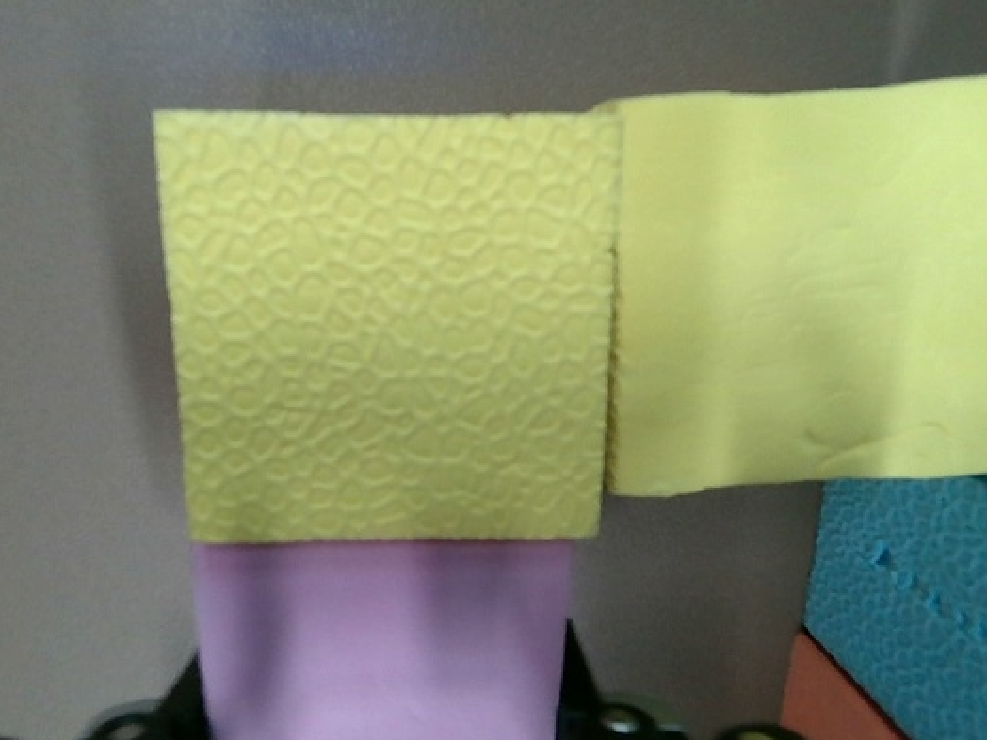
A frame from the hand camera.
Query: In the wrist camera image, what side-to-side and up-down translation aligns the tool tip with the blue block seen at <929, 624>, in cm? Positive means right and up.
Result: [10.4, 1.6]
